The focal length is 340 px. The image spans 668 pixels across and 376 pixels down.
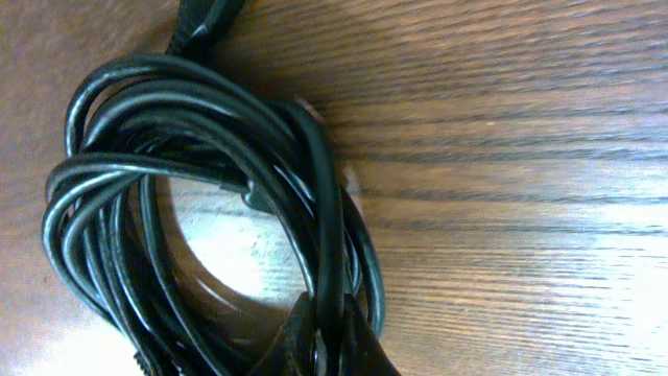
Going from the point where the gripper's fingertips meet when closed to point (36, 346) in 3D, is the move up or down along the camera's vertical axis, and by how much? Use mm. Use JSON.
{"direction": "down", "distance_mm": 62}

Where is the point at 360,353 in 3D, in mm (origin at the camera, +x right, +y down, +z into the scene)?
(5, 30, 61)

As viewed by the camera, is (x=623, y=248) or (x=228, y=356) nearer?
(x=623, y=248)

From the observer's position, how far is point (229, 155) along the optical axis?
0.094 meters

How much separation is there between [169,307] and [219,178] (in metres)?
0.072

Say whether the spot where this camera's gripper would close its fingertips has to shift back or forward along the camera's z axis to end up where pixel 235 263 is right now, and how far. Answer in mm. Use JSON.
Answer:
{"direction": "forward", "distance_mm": 35}

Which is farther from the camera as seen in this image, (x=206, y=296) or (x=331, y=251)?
(x=206, y=296)

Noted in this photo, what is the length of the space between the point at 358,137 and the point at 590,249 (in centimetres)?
6.9

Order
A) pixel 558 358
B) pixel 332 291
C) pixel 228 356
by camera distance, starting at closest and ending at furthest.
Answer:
pixel 332 291 → pixel 558 358 → pixel 228 356

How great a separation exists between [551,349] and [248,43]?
129mm

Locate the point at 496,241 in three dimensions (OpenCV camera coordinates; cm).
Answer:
(4.7, 1.6, 9.7)

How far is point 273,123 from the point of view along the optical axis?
9.3 cm

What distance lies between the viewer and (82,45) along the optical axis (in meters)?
0.120

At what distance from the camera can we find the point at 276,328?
0.134 meters

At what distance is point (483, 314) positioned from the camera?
0.105 metres

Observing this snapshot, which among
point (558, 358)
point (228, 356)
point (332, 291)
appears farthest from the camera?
point (228, 356)

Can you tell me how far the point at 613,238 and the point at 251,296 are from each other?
4.62 inches

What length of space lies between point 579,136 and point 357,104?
5.6 cm

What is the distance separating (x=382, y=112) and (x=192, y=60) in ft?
0.197

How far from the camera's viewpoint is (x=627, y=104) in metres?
0.077

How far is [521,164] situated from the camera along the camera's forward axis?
88 mm

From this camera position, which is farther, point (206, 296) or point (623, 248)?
point (206, 296)

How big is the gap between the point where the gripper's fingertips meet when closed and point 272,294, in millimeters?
41

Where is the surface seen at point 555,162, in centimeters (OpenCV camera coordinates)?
(5.7, -0.6, 8.5)

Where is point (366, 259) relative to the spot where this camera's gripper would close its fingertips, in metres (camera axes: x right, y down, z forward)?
(0.010, -0.014, 0.002)

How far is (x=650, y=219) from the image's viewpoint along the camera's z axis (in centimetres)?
8.2

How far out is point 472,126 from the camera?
0.089m
